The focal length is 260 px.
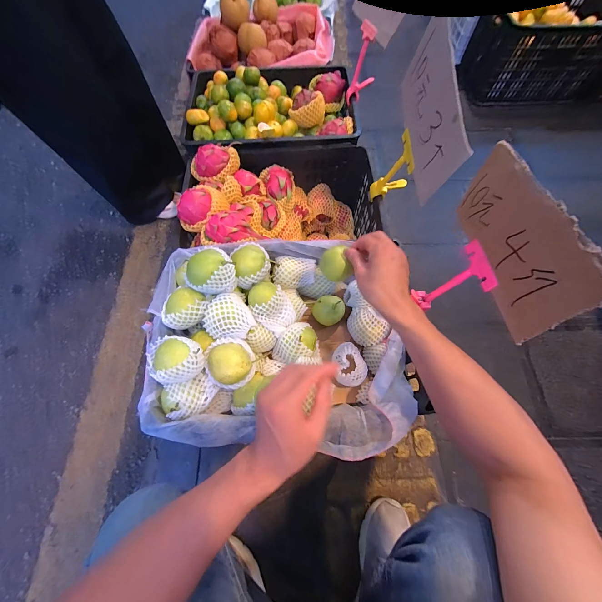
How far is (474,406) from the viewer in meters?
0.301

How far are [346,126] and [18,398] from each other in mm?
1327

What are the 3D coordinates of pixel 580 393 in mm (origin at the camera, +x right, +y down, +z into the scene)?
(759, 250, 698)

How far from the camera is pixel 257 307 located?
1.555 ft

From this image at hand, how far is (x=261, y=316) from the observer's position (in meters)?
0.482

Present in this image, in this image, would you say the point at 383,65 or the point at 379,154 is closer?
the point at 379,154

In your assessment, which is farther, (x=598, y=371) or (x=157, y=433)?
(x=598, y=371)

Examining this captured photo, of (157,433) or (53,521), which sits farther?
(53,521)

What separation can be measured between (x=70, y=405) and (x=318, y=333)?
34.52 inches

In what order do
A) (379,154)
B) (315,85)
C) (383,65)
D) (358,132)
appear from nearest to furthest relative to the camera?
(358,132) < (315,85) < (379,154) < (383,65)

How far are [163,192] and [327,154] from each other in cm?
74.3

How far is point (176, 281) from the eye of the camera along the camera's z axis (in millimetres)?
509

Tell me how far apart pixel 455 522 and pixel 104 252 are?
4.351 ft

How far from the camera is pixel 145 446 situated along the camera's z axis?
778 millimetres

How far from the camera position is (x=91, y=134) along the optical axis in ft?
2.546

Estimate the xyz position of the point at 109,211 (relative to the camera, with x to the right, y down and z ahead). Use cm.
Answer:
(-83.9, -39.4, 112.8)

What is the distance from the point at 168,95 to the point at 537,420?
2158mm

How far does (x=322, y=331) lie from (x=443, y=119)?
41.3cm

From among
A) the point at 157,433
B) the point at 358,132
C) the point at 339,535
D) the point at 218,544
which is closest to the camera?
the point at 218,544

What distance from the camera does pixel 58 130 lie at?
705 mm

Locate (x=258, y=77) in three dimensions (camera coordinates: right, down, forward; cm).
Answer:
(-12.9, -67.5, 77.8)

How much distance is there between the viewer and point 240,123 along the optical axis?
0.712 metres

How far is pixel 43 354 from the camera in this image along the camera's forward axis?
2.952ft
